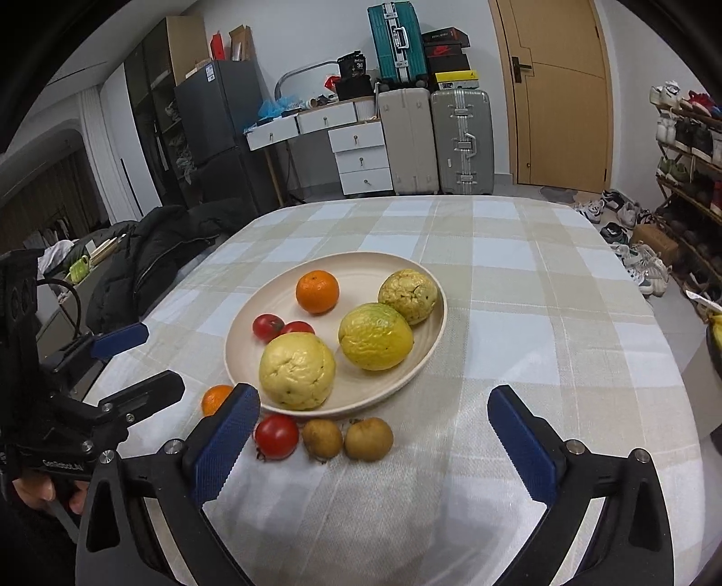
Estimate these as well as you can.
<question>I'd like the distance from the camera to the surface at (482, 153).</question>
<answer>4.6ft.</answer>
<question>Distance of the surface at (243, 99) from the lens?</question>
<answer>5.0ft.</answer>
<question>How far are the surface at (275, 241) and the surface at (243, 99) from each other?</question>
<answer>6.7ft.</answer>
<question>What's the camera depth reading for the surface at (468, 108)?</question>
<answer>4.0ft.</answer>
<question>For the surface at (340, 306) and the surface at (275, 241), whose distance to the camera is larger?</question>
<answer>The surface at (275, 241).</answer>
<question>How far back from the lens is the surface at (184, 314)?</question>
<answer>1.1ft.</answer>
